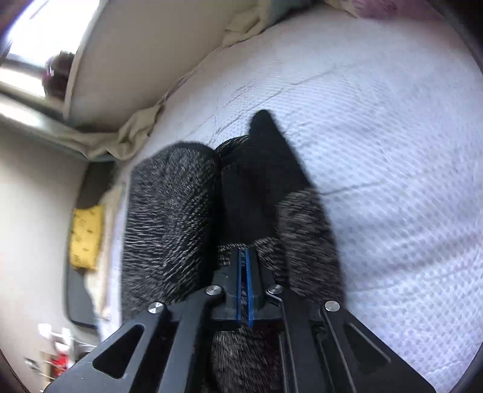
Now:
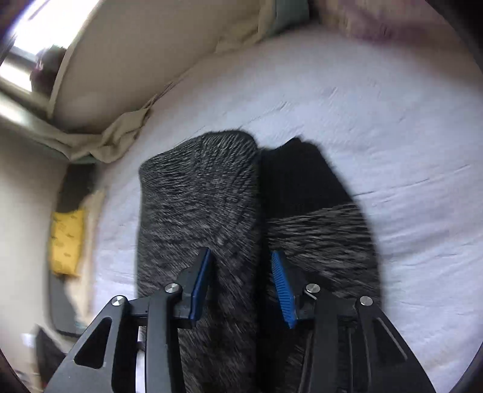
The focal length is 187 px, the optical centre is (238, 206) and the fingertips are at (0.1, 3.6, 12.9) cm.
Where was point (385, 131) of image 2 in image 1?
[394, 108]
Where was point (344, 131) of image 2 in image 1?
[346, 111]
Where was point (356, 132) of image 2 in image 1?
[360, 112]
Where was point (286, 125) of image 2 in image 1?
[283, 110]
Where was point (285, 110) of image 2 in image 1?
[284, 94]
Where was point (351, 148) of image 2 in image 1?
[354, 131]
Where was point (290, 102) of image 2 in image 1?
[290, 85]
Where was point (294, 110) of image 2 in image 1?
[293, 94]
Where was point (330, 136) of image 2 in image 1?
[329, 118]
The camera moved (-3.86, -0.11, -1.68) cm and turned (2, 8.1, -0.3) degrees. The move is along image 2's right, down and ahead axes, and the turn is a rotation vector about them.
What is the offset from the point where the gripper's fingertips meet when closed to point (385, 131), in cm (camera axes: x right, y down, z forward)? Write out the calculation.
Match in image 1: (394, 108)
Lens distortion: large, but it has little effect on this depth
Corrected for the turn = (394, 108) rotated by (-2, -8.1, 0.3) degrees = (352, 126)
Disparity in x = 352 − 385 = -33 px
Pixels from centre = 352 − 238 = 114 px
Depth = (focal length × move right − pixels from centre × move ahead) / disparity = (187 × (-3.86) − 114 × (-1.68)) / (-33) = (-721.82 − (-191.52)) / (-33) = -530.3 / (-33) = 16.1 cm
Right of the camera ≈ 17.8 cm
Down from the camera ≈ -9.1 cm
Offset = (right, down, depth) − fingertips = (17.8, -9.1, 16.1) − (0.1, 3.6, 12.9) = (17.7, -12.7, 3.2) cm
Between the fingers? no
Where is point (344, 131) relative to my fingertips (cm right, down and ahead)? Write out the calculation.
Match in image 1: (346, 111)
Lens distortion: large, but it has little effect on this depth
Corrected for the turn = (346, 111) rotated by (-2, -8.1, 0.3) degrees = (312, 125)
Disparity in x = 312 − 344 = -32 px
Pixels from centre = 312 − 238 = 74 px
Depth = (focal length × move right − pixels from centre × move ahead) / disparity = (187 × (-3.86) − 74 × (-1.68)) / (-32) = (-721.82 − (-124.32)) / (-32) = -597.5 / (-32) = 18.7 cm
Right of the camera ≈ 12.9 cm
Down from the camera ≈ -9.1 cm
Offset = (right, down, depth) − fingertips = (12.9, -9.1, 18.7) − (0.1, 3.6, 12.9) = (12.8, -12.7, 5.8) cm
Between the fingers? no
